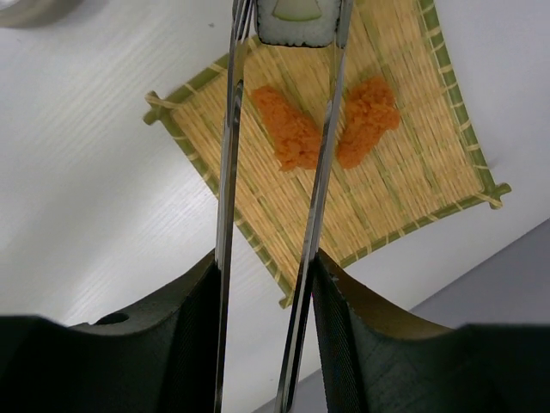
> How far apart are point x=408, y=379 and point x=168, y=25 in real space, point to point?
That's roughly 26.0 cm.
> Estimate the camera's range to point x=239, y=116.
The camera is 25.5 cm from point x=239, y=116.
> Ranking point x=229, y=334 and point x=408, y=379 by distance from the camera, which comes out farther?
That's point x=229, y=334.
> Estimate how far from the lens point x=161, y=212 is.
Depth: 29.3 cm.
